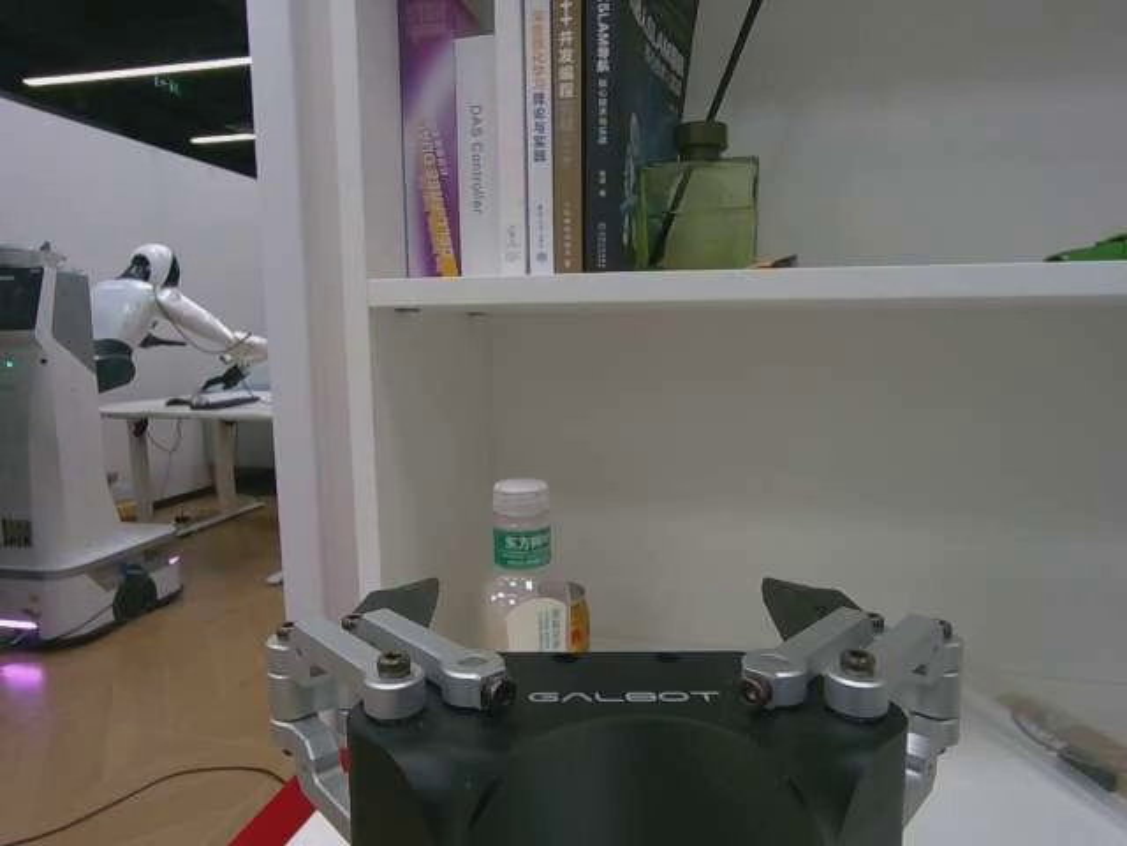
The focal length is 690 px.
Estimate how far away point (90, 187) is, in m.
3.792
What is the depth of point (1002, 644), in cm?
62.4
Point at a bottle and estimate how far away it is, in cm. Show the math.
Pixel: (698, 201)
Edge pixels: (641, 195), (756, 195)
Span in pixels = 756 - 641 = 115 px
Real span ≈ 8.4 cm
Depth = focal length × real span / span in pixels = 690 × 8.4 / 115 = 50.4 cm
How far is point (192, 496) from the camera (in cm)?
437.7
